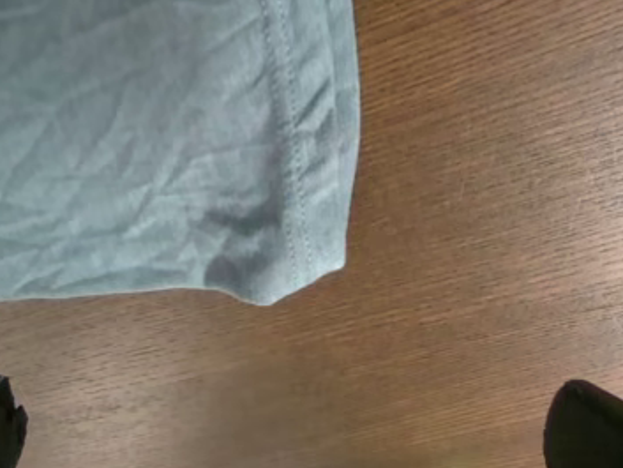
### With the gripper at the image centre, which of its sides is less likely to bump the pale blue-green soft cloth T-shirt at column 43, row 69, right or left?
right

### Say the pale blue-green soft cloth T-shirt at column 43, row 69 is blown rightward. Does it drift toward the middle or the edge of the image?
the middle

